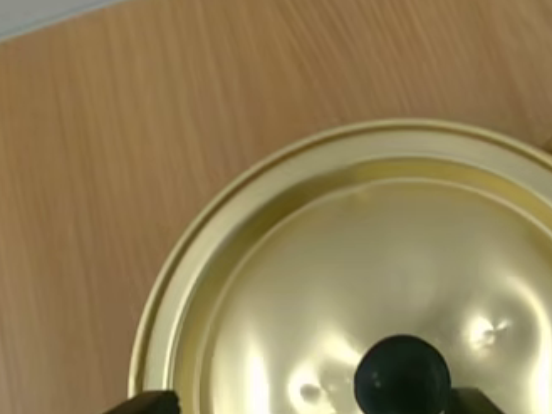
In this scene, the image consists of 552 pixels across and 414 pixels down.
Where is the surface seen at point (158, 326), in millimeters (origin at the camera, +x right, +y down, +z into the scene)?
(-36, 38, 212)

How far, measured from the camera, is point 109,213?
0.309m

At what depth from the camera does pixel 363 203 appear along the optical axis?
0.213 metres

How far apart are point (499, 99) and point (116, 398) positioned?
0.209 m

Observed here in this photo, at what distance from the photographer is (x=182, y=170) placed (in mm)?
304

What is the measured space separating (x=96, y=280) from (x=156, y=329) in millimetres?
100

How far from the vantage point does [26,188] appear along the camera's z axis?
323mm

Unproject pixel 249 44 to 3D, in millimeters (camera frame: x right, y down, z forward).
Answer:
(-11, -74, 309)

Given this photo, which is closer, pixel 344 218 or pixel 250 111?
pixel 344 218

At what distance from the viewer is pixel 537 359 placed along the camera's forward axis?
0.609ft

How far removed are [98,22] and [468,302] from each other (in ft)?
0.755

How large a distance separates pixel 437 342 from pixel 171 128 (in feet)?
0.557

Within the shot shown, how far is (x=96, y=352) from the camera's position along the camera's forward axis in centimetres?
29.6

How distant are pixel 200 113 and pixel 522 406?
0.193 m

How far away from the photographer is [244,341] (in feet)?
0.684

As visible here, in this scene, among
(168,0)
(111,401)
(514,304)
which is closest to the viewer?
(514,304)

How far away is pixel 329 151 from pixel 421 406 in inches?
3.45

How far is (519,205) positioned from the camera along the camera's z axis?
0.649ft

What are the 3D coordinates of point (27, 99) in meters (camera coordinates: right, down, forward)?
(-0.115, -0.050, 0.333)

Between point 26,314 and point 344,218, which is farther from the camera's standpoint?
point 26,314

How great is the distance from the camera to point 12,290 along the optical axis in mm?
314

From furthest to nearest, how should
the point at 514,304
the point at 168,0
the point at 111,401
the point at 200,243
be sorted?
the point at 168,0
the point at 111,401
the point at 200,243
the point at 514,304
